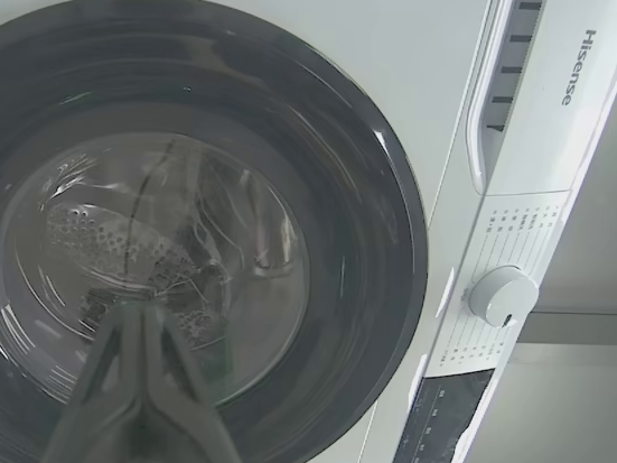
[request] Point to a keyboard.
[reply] not in this picture
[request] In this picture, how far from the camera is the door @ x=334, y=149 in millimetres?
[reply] 451 millimetres
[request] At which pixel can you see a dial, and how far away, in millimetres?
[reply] x=502, y=295, 557 millimetres
